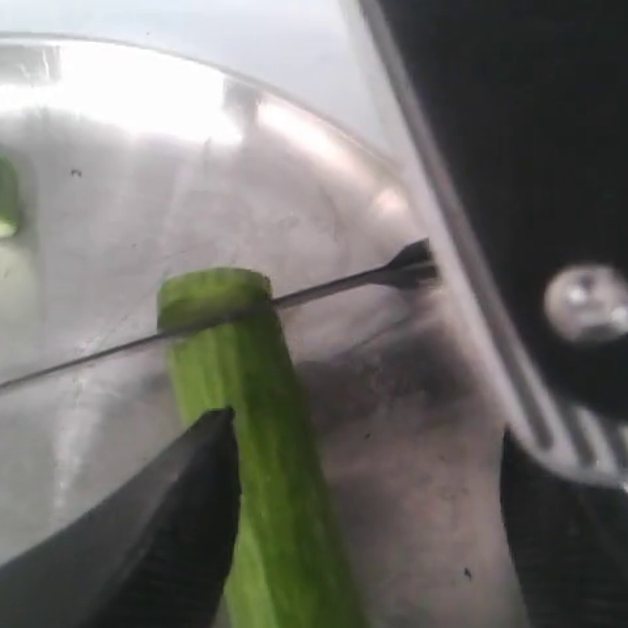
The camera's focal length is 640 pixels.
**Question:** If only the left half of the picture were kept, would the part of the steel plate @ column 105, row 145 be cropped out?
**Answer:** no

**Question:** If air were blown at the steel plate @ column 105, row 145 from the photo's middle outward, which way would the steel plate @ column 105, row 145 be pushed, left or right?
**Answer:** left

